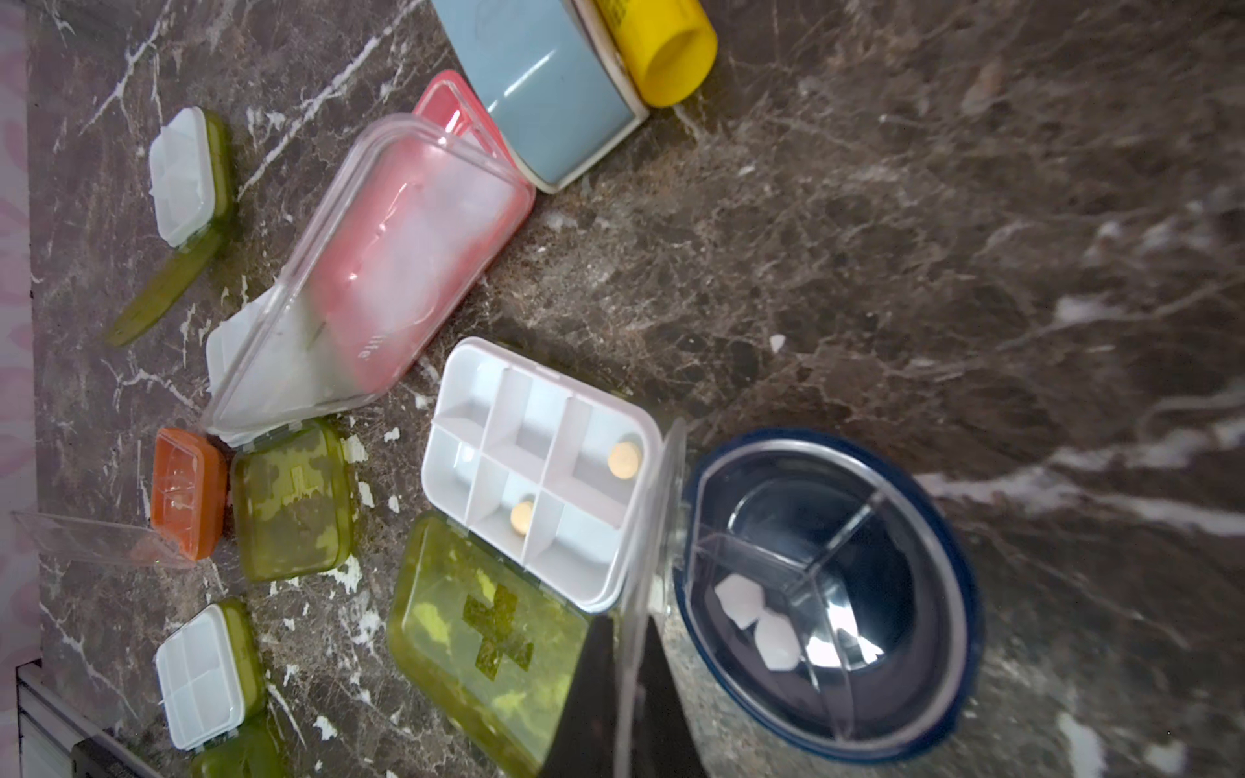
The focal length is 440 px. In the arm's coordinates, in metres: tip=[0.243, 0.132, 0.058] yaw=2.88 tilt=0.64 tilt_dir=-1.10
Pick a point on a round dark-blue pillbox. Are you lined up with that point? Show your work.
Round dark-blue pillbox: pixel (829, 647)
Where the gripper would land if lowered vertically: (680, 570)
Error right in the picture ≈ 0.040 m
Error up in the picture ≈ -0.011 m
Picture right, in the arm's axes = (cos(yaw), sin(yaw)) = (cos(2.88), sin(2.88)) = (-0.966, 0.259)
Picture up, in the arm's axes = (-sin(yaw), cos(yaw)) = (-0.259, -0.966)
Move = error right · picture right + error up · picture up = 0.040 · (-0.966, 0.259) + (-0.011) · (-0.259, -0.966) = (-0.036, 0.021) m
Target = tip + move = (0.243, 0.132) + (-0.036, 0.021) = (0.207, 0.153) m
Length of the move = √((-0.036)² + 0.021²) = 0.042 m
Lined up (within 0.02 m)? 0.042 ≥ 0.02, so no
